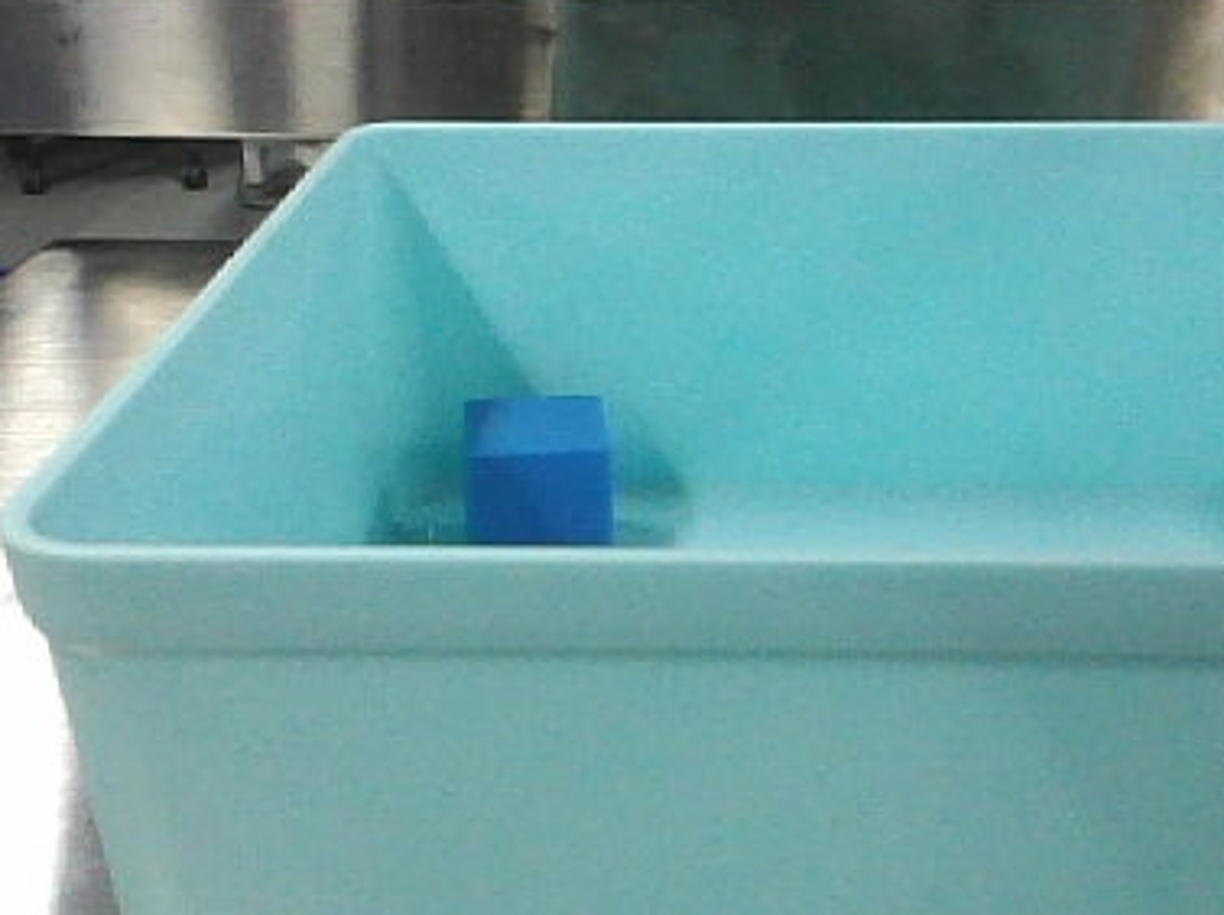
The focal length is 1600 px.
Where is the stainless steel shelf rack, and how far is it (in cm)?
(34, 63), 63.5 cm
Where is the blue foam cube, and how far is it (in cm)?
(543, 468), 37.7 cm
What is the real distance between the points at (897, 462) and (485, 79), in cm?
28.6
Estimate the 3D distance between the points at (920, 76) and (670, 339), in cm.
25.0
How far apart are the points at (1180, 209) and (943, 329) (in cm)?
6.6
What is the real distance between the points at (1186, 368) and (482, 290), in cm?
18.6
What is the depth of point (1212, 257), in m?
0.410
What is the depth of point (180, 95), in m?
0.633
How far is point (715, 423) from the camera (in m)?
0.431
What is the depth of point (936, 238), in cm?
40.9
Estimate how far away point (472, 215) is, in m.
0.414
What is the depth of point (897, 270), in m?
0.412
